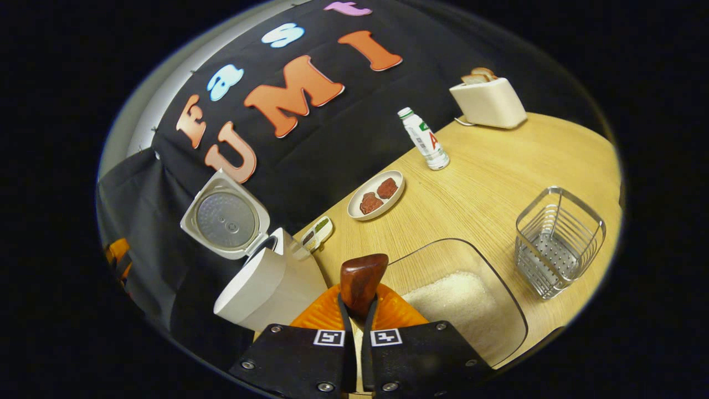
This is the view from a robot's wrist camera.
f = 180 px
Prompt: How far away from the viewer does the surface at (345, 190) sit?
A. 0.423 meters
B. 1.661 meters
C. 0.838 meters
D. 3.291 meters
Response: C

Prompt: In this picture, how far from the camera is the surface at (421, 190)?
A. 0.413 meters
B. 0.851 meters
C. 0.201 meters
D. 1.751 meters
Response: A

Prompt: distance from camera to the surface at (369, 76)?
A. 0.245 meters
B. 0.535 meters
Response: B

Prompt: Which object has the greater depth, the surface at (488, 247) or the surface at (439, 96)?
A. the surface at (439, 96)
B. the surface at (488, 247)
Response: A

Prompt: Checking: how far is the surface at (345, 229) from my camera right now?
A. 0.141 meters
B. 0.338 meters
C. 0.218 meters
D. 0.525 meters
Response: D

